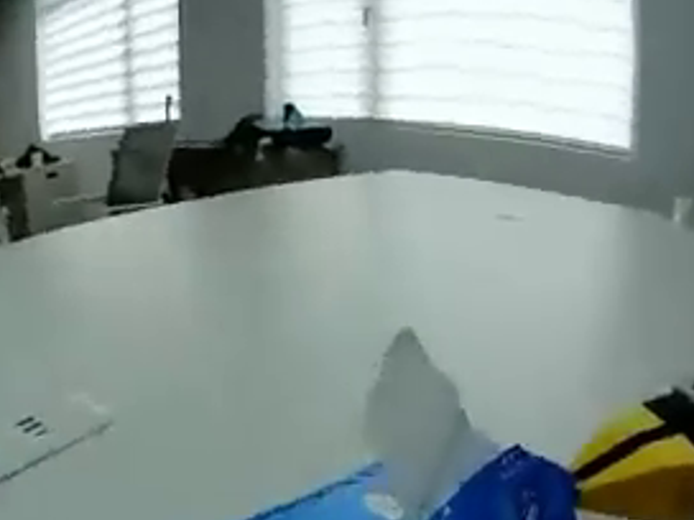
Depth of point (350, 452) from the viewer? Answer: 0.27 metres.
what is distance of point (141, 11) to the camera Answer: 3.45 metres.
Which is at less depth: point (677, 233) or point (348, 52)? Answer: Point (677, 233).
Camera distance of point (54, 212)? Answer: 2.98 metres.
Now determine: point (258, 3) or point (230, 401), which is farther from the camera? Answer: Point (258, 3).
How far are point (677, 233) and point (141, 11) from each other? Answer: 3.79 metres.
